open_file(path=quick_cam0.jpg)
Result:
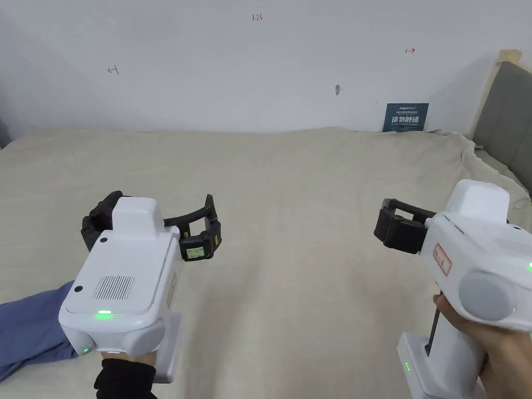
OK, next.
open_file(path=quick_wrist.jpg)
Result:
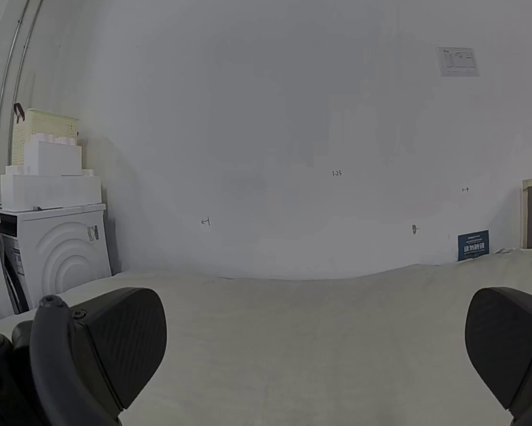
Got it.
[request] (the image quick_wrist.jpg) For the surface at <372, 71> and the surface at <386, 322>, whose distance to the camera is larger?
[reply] surface at <372, 71>
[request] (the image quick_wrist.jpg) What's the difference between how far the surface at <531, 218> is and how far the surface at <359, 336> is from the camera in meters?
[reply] 0.160
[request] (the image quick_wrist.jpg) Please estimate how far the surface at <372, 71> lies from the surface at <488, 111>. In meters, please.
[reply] 0.634
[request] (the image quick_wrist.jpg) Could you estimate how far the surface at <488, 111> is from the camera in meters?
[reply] 0.928
